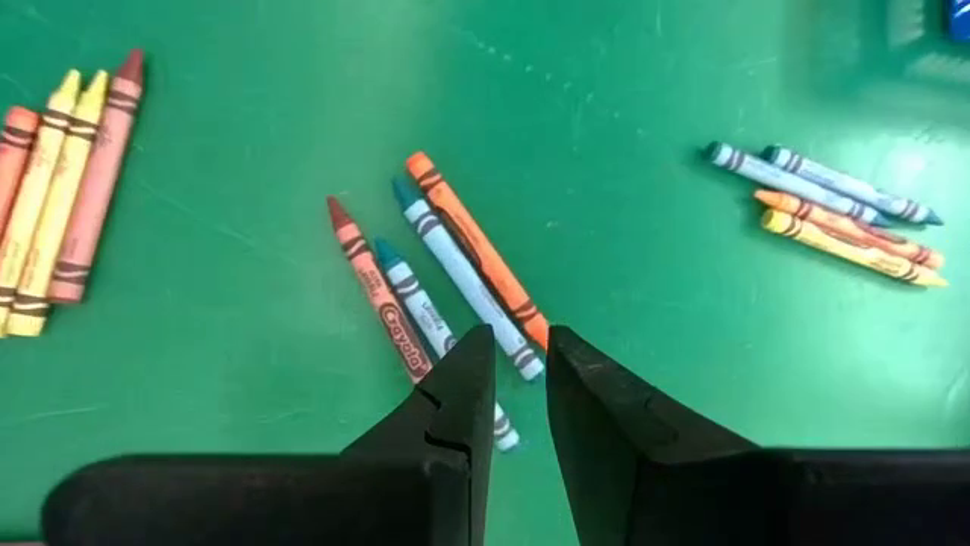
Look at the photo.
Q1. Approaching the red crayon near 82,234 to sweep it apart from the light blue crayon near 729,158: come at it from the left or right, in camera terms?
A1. Right

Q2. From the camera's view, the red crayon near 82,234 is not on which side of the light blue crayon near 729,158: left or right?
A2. Right

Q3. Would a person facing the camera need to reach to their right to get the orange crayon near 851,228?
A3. No

